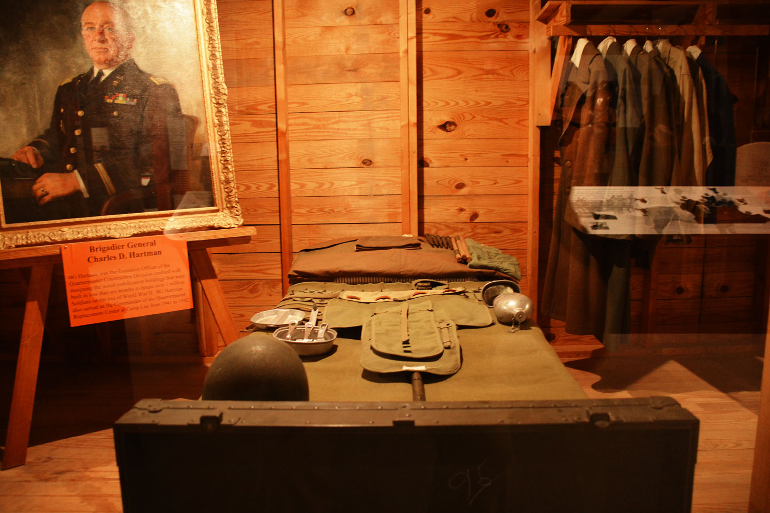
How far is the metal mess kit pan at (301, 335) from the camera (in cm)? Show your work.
Edges: (273, 336), (318, 311)
Real size ≈ 17.2 cm
Size in the image = √((318 − 273)² + (336 − 311)²) = 51 px
Focal length ≈ 510 px
Depth = focal length × real size / size in the image = 510 × 17.2 / 51 = 172.0 cm
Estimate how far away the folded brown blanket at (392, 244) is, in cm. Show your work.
Edges: (355, 244), (420, 241)
Real size ≈ 32.0 cm
Size in the image = √((420 − 355)² + (244 − 241)²) = 65 px
Depth = focal length × real size / size in the image = 510 × 32.0 / 65 = 251.1 cm
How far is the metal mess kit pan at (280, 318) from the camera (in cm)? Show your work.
Edges: (251, 321), (304, 313)
Real size ≈ 19.9 cm
Size in the image = √((304 − 251)² + (321 − 313)²) = 54 px
Depth = focal length × real size / size in the image = 510 × 19.9 / 54 = 187.9 cm
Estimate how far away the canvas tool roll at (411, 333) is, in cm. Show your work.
Edges: (360, 339), (458, 339)
Real size ≈ 31.6 cm
Size in the image = 458 − 360 = 98 px
Depth = focal length × real size / size in the image = 510 × 31.6 / 98 = 164.4 cm
